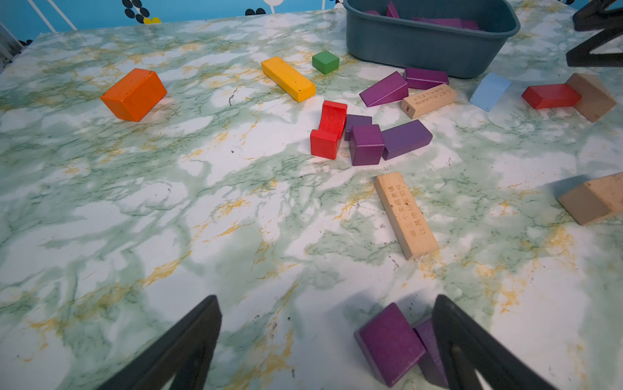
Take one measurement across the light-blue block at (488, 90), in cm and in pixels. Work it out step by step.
Real size ≈ 3.0 cm
Edges: (479, 84), (499, 98)
Size in pixels = sqrt((499 - 479)^2 + (98 - 84)^2) = 24 px
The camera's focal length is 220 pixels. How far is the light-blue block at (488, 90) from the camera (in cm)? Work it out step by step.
Depth = focal length * real size / size in pixels = 220 * 3.0 / 24 = 27.5 cm
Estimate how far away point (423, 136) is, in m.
0.247
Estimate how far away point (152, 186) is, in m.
0.220
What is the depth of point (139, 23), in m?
0.412
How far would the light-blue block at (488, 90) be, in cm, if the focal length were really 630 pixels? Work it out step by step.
Depth = focal length * real size / size in pixels = 630 * 3.0 / 24 = 78.8 cm
